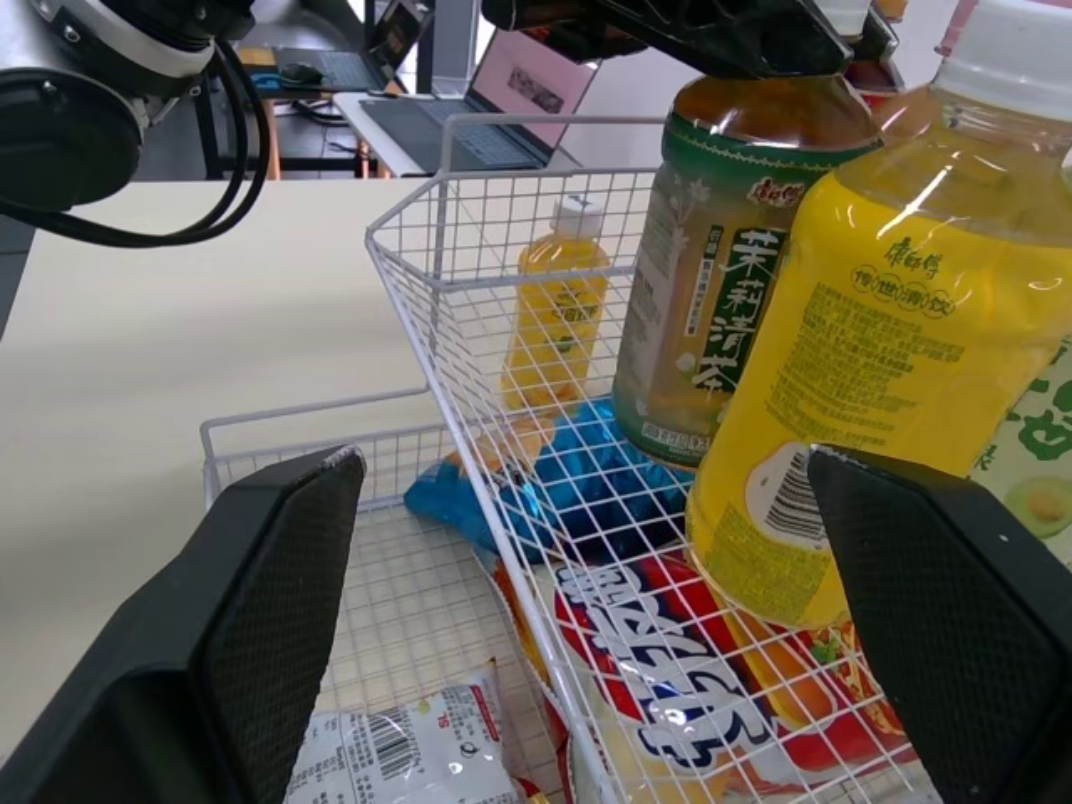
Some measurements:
Do you know how wide the white cap at (578, 216) is?

28 millimetres.

For the yellow bottle at (922, 305) and the white cap at (578, 216), whose distance to the camera is larger?
Options: the yellow bottle | the white cap

the white cap

